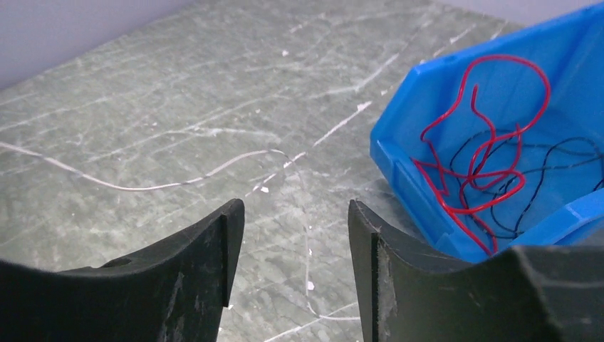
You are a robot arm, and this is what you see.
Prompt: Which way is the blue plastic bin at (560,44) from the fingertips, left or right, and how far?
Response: 23.1 cm to the right

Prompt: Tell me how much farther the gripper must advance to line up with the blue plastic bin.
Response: 18.1 cm

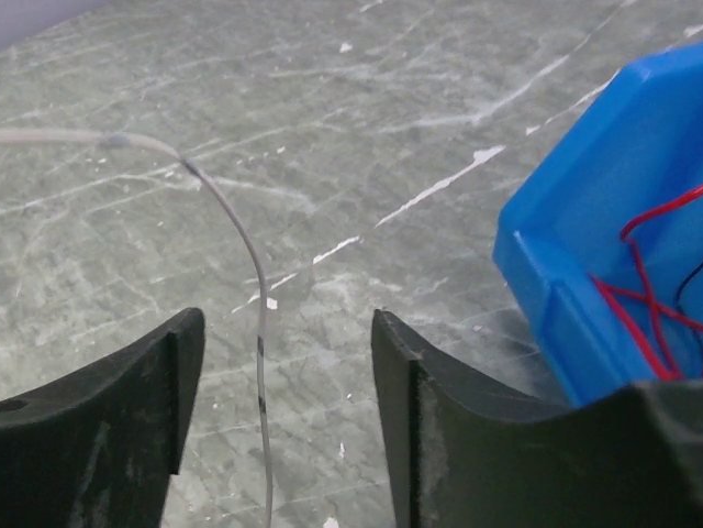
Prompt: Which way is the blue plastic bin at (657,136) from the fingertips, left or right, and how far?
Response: 12.8 cm to the right

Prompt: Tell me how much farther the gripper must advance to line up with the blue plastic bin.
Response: 5.7 cm

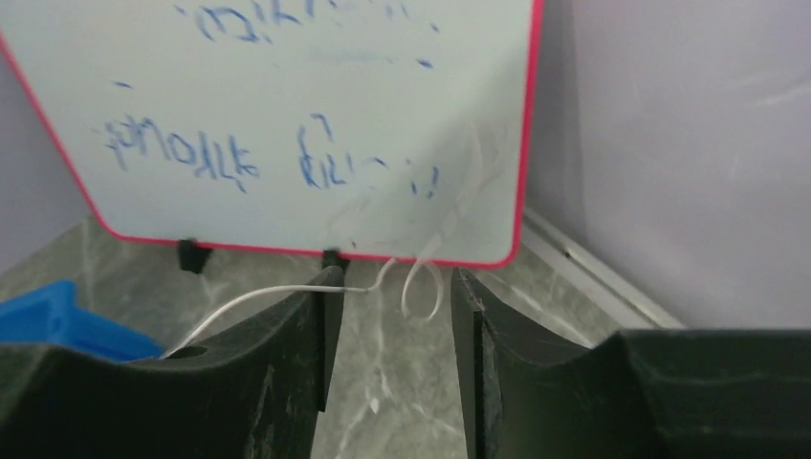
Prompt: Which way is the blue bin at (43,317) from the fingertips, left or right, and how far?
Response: 27.5 cm to the left

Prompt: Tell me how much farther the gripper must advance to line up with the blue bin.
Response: 6.5 cm

